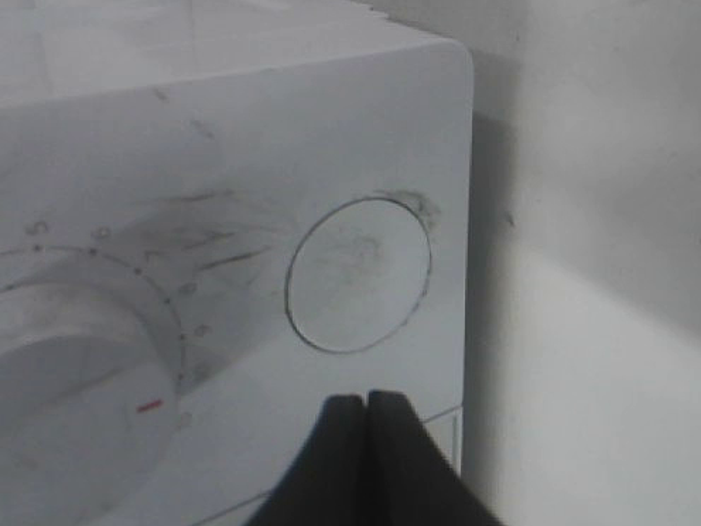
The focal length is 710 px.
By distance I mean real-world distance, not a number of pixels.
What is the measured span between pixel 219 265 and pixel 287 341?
0.024 m

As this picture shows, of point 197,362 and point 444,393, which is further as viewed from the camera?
point 444,393

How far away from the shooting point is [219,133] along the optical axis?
0.402ft

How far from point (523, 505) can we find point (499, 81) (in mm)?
119

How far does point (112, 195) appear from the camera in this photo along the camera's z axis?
0.117m

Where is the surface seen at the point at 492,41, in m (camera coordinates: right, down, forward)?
(0.033, -0.052, 0.166)

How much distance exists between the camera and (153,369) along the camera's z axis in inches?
4.47

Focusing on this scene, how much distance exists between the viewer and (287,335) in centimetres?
14.5

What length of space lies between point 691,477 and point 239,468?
0.094m

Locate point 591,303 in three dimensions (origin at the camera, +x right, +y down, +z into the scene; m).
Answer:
(0.054, 0.009, 0.158)

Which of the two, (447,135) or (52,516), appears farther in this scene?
(447,135)

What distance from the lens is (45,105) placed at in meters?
0.108

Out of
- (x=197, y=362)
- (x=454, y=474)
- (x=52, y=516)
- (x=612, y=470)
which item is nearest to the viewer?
(x=454, y=474)

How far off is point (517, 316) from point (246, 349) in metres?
0.077

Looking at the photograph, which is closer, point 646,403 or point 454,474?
point 454,474

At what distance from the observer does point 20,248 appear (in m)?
0.113

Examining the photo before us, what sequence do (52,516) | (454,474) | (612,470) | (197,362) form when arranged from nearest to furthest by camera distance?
(454,474) < (52,516) < (197,362) < (612,470)

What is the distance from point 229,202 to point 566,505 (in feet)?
0.400

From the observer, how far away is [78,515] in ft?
0.384

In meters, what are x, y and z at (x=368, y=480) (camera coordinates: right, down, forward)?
(0.002, 0.030, 0.098)

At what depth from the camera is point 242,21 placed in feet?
0.544

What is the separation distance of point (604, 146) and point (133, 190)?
0.301 ft

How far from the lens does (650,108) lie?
0.131 metres
